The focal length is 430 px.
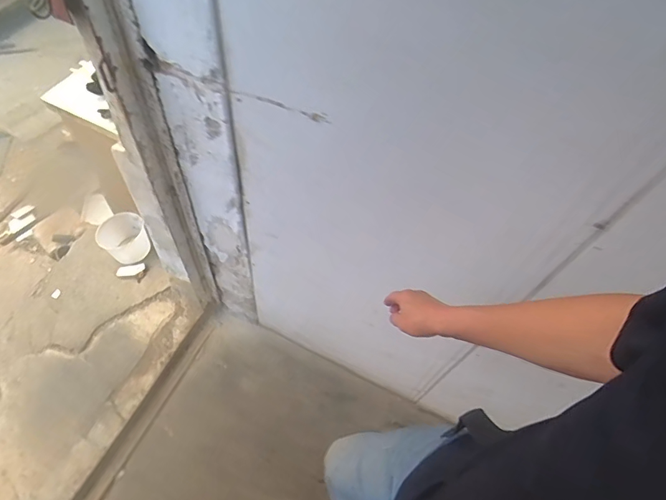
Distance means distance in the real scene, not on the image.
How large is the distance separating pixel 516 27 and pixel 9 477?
164.8cm

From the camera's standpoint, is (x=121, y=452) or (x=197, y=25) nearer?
(x=197, y=25)

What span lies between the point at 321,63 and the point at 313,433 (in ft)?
3.815

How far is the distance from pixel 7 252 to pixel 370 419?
67.93 inches

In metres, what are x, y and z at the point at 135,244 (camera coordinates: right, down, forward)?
(-0.769, -0.020, 1.607)

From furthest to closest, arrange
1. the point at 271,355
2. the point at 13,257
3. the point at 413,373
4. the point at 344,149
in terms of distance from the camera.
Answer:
the point at 13,257 > the point at 271,355 > the point at 413,373 > the point at 344,149

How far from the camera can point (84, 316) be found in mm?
1499

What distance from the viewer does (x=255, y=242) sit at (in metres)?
1.041

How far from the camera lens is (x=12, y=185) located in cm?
210.2

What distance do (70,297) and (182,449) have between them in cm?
73.1

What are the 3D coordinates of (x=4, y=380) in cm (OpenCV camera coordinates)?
(-112.4, 44.6, 137.8)

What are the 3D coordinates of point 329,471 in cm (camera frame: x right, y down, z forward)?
(-0.8, 42.9, 83.3)

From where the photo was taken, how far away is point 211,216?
102.6cm

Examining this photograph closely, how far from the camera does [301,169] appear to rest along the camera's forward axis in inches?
30.64

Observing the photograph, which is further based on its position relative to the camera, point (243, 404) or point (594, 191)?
point (243, 404)

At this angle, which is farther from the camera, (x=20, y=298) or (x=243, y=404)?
(x=20, y=298)

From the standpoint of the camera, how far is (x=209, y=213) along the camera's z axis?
102.0 centimetres

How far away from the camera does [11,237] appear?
1899mm

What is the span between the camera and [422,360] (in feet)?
3.832

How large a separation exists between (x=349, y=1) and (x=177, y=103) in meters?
0.409

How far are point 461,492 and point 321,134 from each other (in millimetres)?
520

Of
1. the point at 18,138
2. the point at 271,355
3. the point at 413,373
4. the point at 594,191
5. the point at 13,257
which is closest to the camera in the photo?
the point at 594,191

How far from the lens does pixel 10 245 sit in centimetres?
185.2
